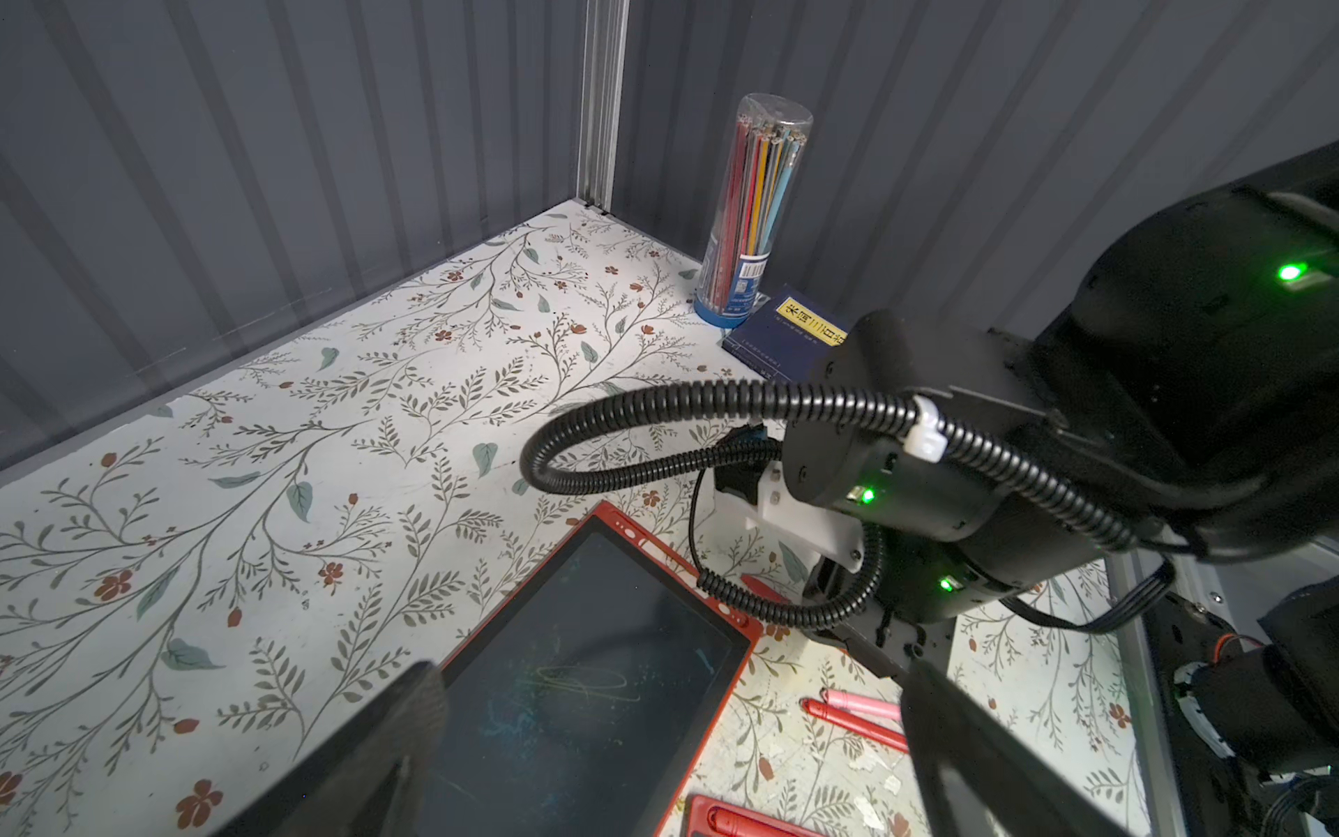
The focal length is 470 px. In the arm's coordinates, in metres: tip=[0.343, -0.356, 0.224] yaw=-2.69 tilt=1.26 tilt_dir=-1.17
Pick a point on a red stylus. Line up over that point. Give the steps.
Red stylus: at (816, 707)
Where the gripper would land: (604, 827)
Error right in the picture ≈ 0.126 m
Error up in the picture ≈ 0.057 m
Picture right, in the arm's axes = (cos(yaw), sin(yaw)) = (cos(-2.69), sin(-2.69)) = (-0.900, -0.436)
Picture up, in the arm's axes = (-sin(yaw), cos(yaw)) = (0.436, -0.900)
Move = error right × picture right + error up × picture up = 0.126 × (-0.900, -0.436) + 0.057 × (0.436, -0.900) = (-0.089, -0.106) m
New position = tip + move = (0.343, -0.356) + (-0.089, -0.106) = (0.254, -0.462) m
Distance to move = √((-0.089)² + (-0.106)²) = 0.138 m
Already lined up (within 0.02 m)? 0.138 ≥ 0.02, so no
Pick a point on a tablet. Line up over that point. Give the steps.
Tablet: at (597, 672)
Where the gripper would land: (604, 827)
Error right in the picture ≈ -0.011 m
Error up in the picture ≈ 0.067 m
Picture right, in the arm's axes = (cos(yaw), sin(yaw)) = (cos(-2.69), sin(-2.69)) = (-0.900, -0.436)
Picture up, in the arm's axes = (-sin(yaw), cos(yaw)) = (0.436, -0.900)
Move = error right × picture right + error up × picture up = -0.011 × (-0.900, -0.436) + 0.067 × (0.436, -0.900) = (0.039, -0.056) m
New position = tip + move = (0.343, -0.356) + (0.039, -0.056) = (0.382, -0.412) m
Distance to move = √(0.039² + (-0.056)²) = 0.068 m
Already lined up (within 0.02 m)? 0.068 ≥ 0.02, so no
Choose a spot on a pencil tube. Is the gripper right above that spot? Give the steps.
Pencil tube: at (774, 123)
Where the gripper would land: (604, 827)
Error right in the picture ≈ 0.094 m
Error up in the picture ≈ 0.425 m
Picture right, in the arm's axes = (cos(yaw), sin(yaw)) = (cos(-2.69), sin(-2.69)) = (-0.900, -0.436)
Picture up, in the arm's axes = (-sin(yaw), cos(yaw)) = (0.436, -0.900)
Move = error right × picture right + error up × picture up = 0.094 × (-0.900, -0.436) + 0.425 × (0.436, -0.900) = (0.101, -0.423) m
New position = tip + move = (0.343, -0.356) + (0.101, -0.423) = (0.444, -0.779) m
Distance to move = √(0.101² + (-0.423)²) = 0.435 m
Lined up (within 0.02 m)? 0.435 ≥ 0.02, so no
